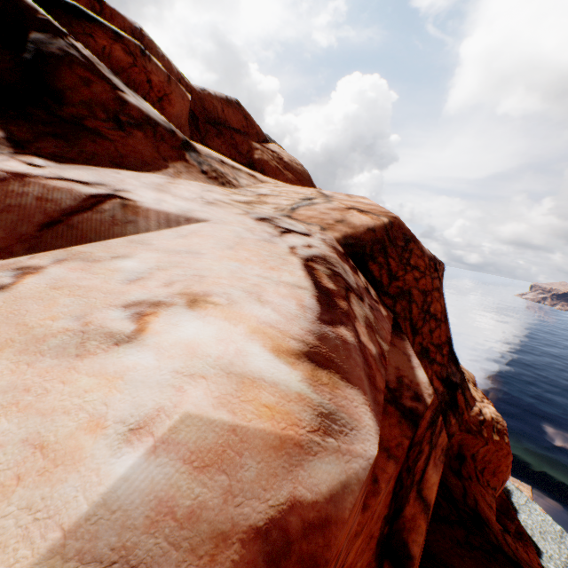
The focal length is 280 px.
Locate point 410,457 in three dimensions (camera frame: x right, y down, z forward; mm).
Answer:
(2025, 2778, 4547)

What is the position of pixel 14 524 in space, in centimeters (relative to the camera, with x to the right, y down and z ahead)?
(-119, 106, 125)

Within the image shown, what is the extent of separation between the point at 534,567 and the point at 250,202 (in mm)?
13771

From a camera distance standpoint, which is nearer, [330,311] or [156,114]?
[330,311]

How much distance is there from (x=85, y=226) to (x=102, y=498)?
4196mm

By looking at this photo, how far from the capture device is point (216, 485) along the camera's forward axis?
1.50 m

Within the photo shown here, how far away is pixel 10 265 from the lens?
3.59 meters

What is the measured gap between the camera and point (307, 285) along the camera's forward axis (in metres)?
3.71

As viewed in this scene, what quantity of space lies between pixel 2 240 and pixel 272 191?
21.7ft

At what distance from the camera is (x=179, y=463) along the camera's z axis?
4.96 ft

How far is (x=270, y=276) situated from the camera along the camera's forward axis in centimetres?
364

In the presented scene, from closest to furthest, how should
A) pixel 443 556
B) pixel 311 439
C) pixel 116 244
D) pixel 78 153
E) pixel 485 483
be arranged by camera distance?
pixel 311 439 → pixel 116 244 → pixel 78 153 → pixel 443 556 → pixel 485 483

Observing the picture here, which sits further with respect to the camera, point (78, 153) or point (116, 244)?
point (78, 153)

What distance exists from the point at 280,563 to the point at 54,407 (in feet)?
5.10

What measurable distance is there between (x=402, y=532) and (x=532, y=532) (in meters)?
31.4

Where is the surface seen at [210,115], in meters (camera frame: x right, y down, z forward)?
(-4.56, -10.48, 17.70)

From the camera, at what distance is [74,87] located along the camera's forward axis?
680cm

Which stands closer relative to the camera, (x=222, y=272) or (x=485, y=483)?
(x=222, y=272)

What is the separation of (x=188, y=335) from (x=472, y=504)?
41.6 feet

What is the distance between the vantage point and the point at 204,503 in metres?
1.44

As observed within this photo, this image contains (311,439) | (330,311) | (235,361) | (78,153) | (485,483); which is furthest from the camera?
(485,483)

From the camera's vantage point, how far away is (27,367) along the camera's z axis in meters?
2.06

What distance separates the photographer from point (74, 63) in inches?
268
